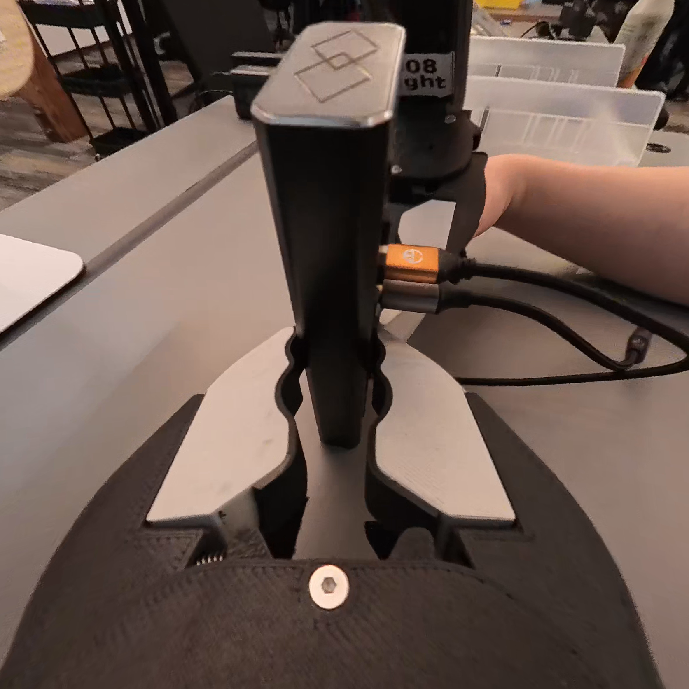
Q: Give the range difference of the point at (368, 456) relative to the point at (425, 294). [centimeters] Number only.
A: -3.6
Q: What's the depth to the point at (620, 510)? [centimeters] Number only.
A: 17.0
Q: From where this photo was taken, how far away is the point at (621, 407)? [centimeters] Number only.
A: 21.0
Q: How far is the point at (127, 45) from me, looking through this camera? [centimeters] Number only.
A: 180.7
